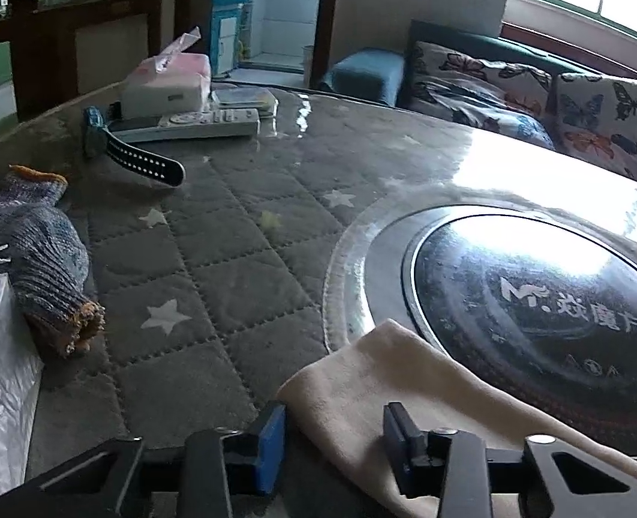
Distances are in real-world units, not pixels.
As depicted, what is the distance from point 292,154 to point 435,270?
0.181 metres

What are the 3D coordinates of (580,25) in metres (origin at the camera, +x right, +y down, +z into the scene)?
(1.507, -1.428, 2.031)

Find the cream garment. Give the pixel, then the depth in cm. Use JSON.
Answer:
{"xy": [453, 398], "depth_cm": 18.5}

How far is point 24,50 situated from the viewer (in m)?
2.135

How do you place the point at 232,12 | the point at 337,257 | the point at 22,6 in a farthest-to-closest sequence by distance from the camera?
the point at 232,12, the point at 22,6, the point at 337,257

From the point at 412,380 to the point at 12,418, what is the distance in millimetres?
169

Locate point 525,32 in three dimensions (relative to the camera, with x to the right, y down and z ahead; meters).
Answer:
(1.054, -1.213, 1.934)

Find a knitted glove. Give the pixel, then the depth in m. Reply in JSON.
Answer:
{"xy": [33, 266], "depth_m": 0.168}

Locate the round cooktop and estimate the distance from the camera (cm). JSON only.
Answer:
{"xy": [543, 314], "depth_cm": 24.7}

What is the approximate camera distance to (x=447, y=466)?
84 millimetres

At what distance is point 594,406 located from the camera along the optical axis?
19.0 cm

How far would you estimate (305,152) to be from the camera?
0.394 meters

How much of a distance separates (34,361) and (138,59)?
2.479 metres

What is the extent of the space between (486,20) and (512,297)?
197.7 centimetres

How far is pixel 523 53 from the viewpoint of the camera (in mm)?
1665

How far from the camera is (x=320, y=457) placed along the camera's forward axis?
159 mm

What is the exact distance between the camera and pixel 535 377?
20.5cm

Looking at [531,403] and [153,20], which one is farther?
[153,20]

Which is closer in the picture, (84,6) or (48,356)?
(48,356)

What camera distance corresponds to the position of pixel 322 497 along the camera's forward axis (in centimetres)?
14.5
